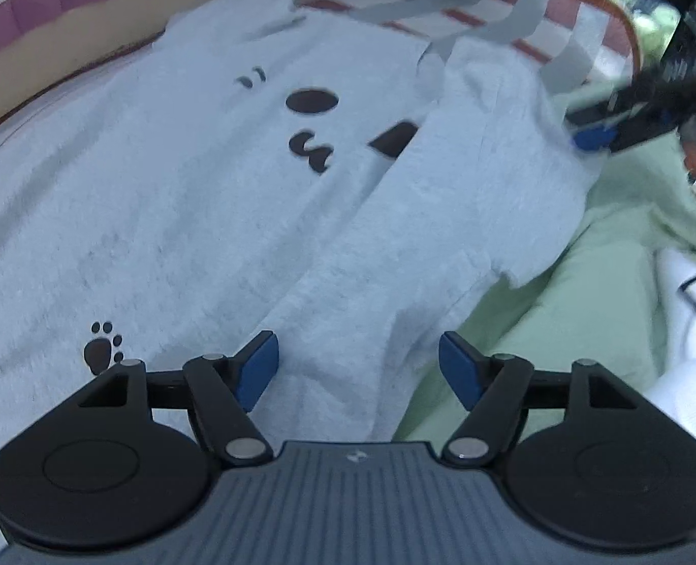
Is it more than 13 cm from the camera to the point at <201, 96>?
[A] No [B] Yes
[B] Yes
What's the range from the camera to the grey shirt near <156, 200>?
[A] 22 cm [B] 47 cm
[A] 22 cm
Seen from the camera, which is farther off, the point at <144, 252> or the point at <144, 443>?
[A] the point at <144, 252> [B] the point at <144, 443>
[A] the point at <144, 252>
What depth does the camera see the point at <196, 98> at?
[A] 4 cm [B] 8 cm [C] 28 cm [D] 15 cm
[C] 28 cm
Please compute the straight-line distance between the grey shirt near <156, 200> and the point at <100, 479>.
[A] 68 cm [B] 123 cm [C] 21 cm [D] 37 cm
[C] 21 cm
